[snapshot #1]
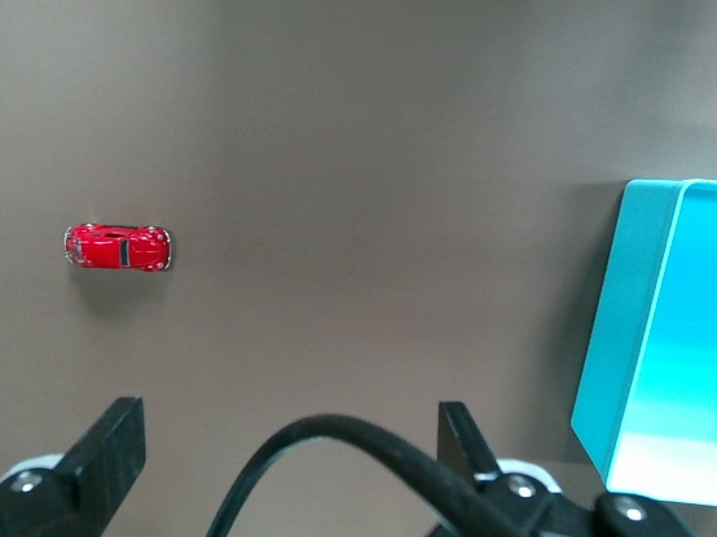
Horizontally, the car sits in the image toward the left.
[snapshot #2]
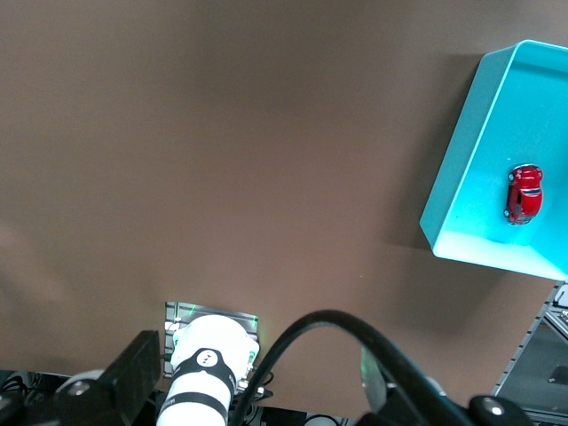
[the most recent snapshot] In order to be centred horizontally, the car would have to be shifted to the left.
